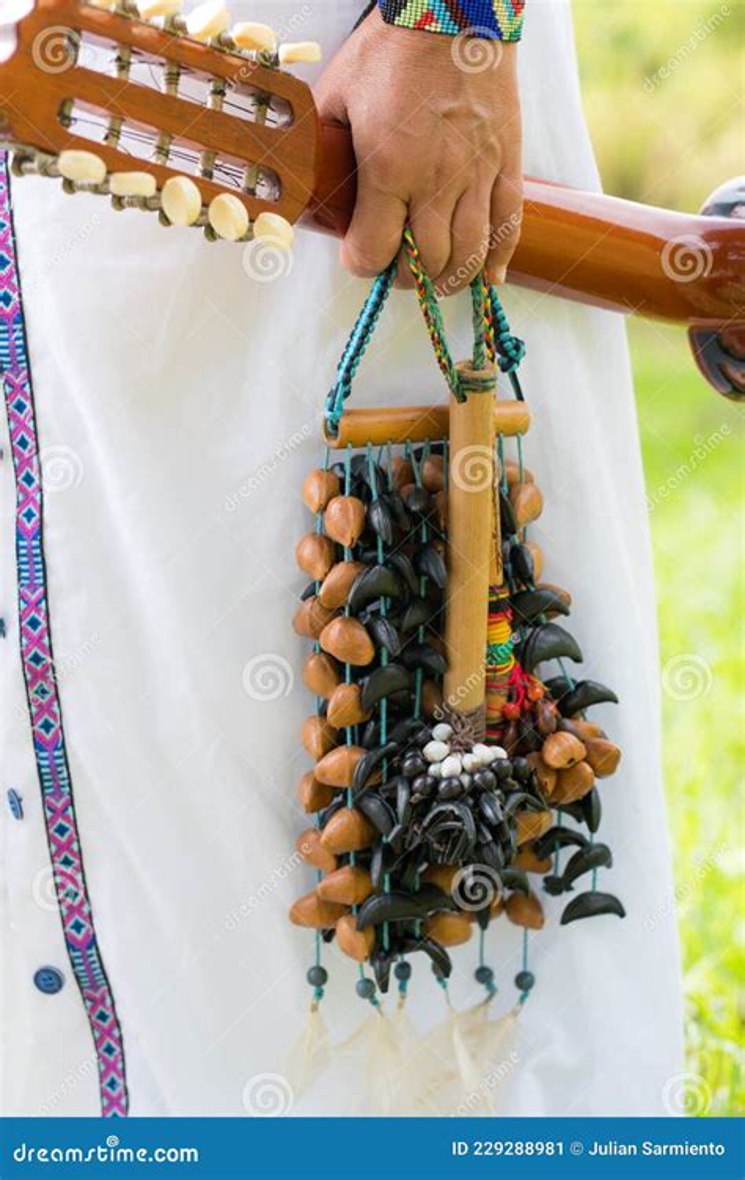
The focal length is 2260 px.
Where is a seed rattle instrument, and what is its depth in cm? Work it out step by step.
Pixel: (440, 704)
Edges: (409, 232), (440, 1106)
Apparent span = sqrt((440 - 409)^2 + (1106 - 232)^2) = 875 px
Real span ≈ 42.6 cm
Depth = focal length * real span / apparent span = 2260 * 42.6 / 875 = 110.0 cm
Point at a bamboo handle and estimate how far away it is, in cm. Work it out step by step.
Pixel: (470, 538)
Edges: (464, 711), (477, 372)
Apparent span = sqrt((477 - 464)^2 + (711 - 372)^2) = 339 px
Real span ≈ 16.3 cm
Depth = focal length * real span / apparent span = 2260 * 16.3 / 339 = 108.7 cm
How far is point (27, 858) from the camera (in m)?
1.129
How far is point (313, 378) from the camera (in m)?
1.095
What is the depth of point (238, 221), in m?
0.965
